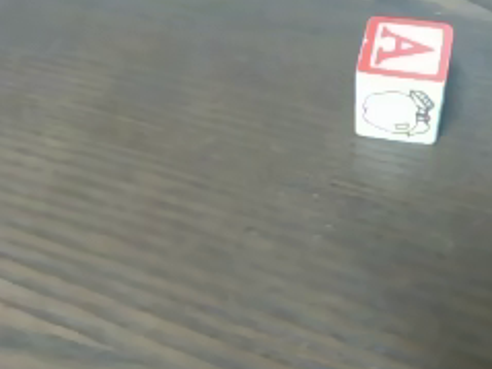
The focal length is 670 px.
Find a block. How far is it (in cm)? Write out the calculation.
Pixel: (404, 66)
Opposite edges: (393, 138), (410, 20)
Size in the image = sqrt((410 - 393)^2 + (138 - 20)^2) = 119 px
Physical size ≈ 4.1 cm
Depth = focal length * physical size / size in the image = 670 * 4.1 / 119 = 23.1 cm
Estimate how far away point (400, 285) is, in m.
0.216
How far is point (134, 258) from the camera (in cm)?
22.2
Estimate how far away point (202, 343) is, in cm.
20.6
